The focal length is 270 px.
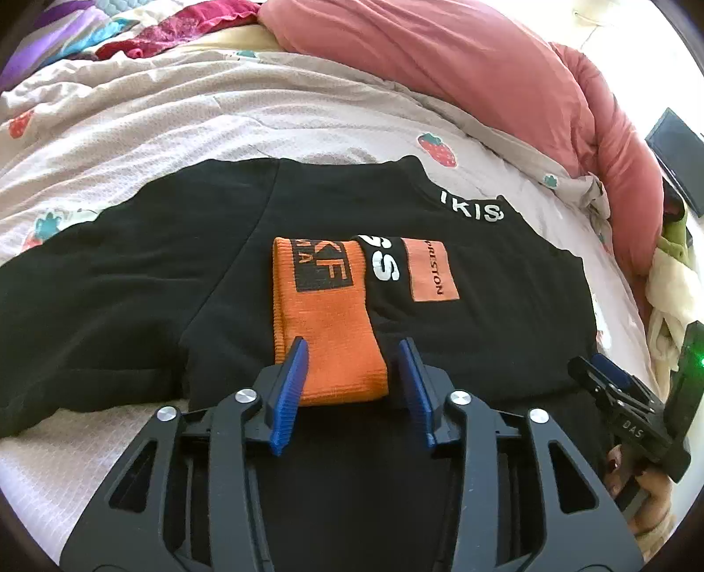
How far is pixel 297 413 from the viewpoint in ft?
0.355

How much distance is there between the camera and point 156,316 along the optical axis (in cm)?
9.0

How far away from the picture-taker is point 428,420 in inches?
2.76

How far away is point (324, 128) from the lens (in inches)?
9.68

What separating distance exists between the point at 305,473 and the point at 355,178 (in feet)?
0.649

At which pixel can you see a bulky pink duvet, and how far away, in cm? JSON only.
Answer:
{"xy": [440, 65], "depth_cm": 30.6}

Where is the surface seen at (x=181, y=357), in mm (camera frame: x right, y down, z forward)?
(-66, 28, 88)

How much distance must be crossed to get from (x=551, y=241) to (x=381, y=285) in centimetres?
30.8

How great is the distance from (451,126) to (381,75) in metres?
0.147

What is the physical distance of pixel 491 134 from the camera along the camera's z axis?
0.360 meters

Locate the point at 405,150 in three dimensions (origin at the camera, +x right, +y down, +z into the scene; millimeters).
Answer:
(61, -156, 281)

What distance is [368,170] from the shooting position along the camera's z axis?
212mm

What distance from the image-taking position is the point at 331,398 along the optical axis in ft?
0.358

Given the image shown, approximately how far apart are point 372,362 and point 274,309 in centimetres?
5.3

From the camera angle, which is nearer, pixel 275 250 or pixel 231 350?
pixel 231 350

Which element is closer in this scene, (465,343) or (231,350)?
(231,350)

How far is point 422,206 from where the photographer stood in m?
0.221

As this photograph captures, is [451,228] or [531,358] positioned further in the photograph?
[451,228]

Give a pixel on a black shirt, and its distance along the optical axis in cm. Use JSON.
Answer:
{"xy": [131, 286], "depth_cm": 9.8}
